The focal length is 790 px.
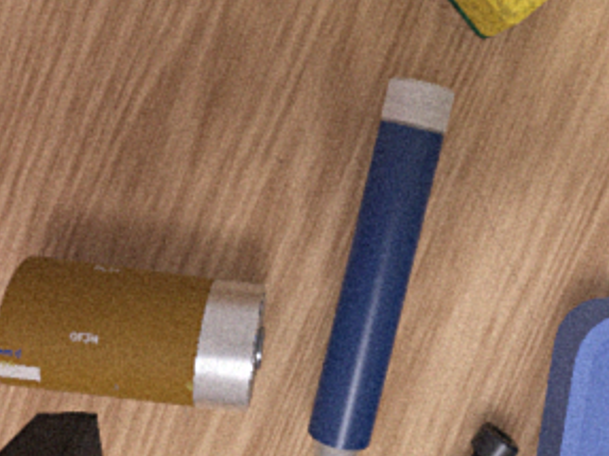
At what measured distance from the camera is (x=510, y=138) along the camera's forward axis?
0.216 metres

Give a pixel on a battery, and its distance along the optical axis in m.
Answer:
(130, 334), 0.193 m

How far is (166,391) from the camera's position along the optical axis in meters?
0.197

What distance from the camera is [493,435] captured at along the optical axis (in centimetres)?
21.6

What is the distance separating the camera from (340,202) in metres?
0.220

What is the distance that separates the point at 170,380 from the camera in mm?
195

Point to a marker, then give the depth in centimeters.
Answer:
[376, 276], 20.4 centimeters
